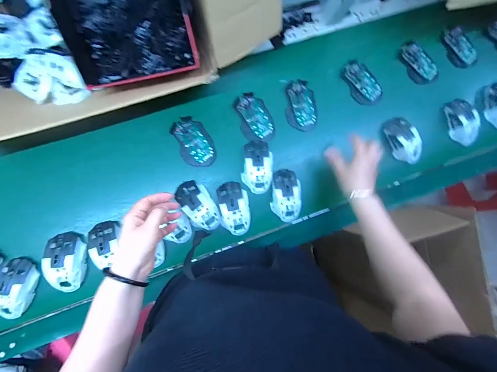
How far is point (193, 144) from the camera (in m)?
0.522
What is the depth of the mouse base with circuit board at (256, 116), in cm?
54.2
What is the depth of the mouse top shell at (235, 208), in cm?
52.4
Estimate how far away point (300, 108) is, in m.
0.549
